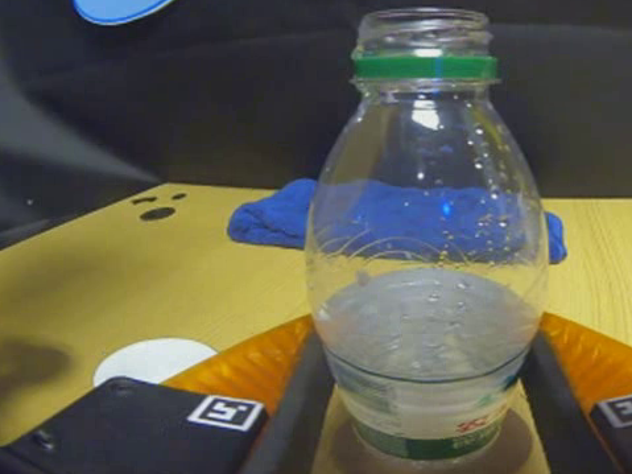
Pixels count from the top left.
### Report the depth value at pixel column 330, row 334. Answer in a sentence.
Its depth is about 115 mm.

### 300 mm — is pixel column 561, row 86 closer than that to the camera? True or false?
False.

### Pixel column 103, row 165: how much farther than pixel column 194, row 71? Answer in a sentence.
I'd say 119 mm.

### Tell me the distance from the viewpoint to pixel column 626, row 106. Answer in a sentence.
It's 397 mm away.

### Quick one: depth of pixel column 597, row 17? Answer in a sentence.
It's roughly 353 mm from the lens.

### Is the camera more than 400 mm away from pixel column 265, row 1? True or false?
True.

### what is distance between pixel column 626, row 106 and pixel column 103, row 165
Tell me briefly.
Around 831 mm.

